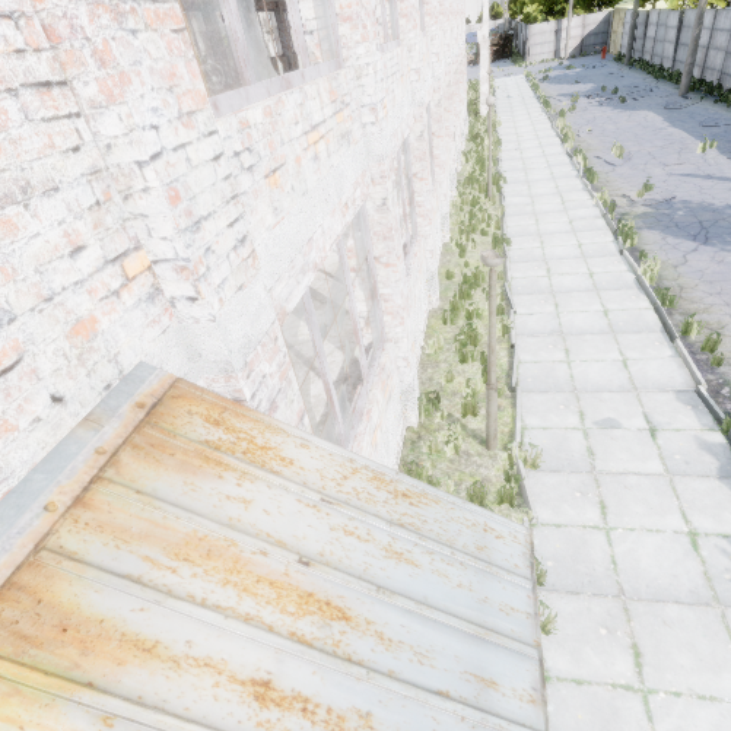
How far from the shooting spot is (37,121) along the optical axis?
1.65 m

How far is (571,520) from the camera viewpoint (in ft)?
20.6

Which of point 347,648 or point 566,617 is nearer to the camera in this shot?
point 347,648

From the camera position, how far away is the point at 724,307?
998cm

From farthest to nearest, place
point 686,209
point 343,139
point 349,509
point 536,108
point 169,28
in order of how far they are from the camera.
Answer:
point 536,108 > point 686,209 > point 343,139 > point 169,28 > point 349,509

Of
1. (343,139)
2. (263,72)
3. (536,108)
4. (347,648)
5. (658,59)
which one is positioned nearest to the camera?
(347,648)

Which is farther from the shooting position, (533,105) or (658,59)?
(658,59)

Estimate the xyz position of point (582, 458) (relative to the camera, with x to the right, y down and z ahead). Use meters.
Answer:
(3.41, 1.49, 7.15)

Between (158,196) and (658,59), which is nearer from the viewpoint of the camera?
(158,196)

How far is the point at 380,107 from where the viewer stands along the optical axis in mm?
5846

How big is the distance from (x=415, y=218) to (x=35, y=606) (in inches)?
412

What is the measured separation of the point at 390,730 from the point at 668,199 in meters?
18.3

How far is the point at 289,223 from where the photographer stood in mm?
3635

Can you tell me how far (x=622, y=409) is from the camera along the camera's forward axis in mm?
7917

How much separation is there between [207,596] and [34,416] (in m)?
0.82

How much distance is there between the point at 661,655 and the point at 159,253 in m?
6.04

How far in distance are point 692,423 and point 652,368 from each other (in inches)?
60.3

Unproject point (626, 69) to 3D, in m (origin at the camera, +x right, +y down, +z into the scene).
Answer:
(22.48, -25.21, 42.08)

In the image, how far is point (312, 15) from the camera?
535 centimetres

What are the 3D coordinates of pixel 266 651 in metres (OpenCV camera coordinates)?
(-0.31, 0.88, 1.37)

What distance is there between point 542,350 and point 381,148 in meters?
5.66

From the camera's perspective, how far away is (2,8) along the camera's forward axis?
156 cm

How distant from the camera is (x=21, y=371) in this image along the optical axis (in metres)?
1.52
